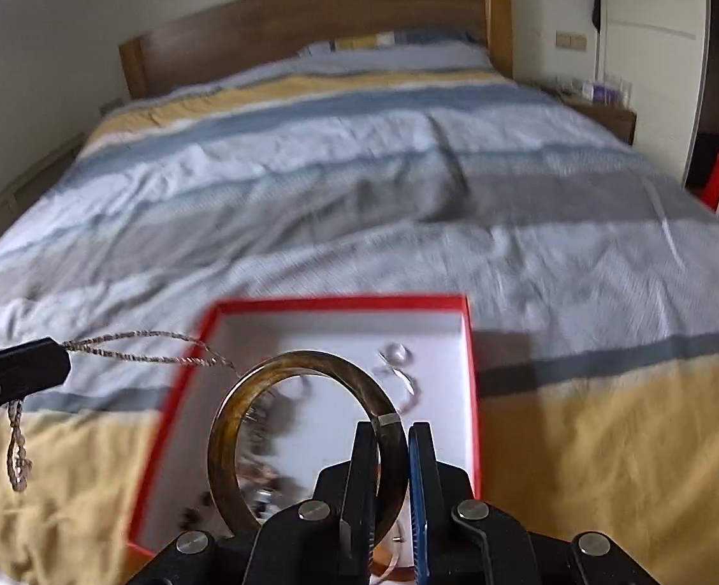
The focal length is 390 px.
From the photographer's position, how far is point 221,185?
2.066ft

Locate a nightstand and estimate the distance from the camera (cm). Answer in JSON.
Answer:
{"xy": [602, 109], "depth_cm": 131.7}

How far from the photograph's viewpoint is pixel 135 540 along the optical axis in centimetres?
17.7

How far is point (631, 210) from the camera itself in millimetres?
398

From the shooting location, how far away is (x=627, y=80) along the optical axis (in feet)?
4.206

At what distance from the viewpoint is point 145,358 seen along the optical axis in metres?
0.324

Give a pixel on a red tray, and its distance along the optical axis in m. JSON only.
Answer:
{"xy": [468, 370], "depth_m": 0.240}

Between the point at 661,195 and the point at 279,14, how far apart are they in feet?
5.584

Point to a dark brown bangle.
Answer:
[306,426]

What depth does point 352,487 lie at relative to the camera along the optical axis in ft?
0.274

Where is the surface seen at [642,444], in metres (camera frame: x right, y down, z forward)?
(0.183, 0.095, 0.192)

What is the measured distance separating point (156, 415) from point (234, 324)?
10.3cm

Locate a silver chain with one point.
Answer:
(141, 340)

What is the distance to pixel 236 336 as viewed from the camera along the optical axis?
1.082 feet

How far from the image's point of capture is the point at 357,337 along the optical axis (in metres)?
0.313

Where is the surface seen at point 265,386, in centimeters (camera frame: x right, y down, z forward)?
(-3.6, 3.5, 14.2)

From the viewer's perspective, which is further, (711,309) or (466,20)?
(466,20)

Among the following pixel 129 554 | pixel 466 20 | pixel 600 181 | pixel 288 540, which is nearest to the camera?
pixel 288 540

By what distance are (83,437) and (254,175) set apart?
49.6 cm

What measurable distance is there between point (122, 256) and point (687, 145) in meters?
1.679

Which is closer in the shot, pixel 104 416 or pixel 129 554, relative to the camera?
pixel 129 554
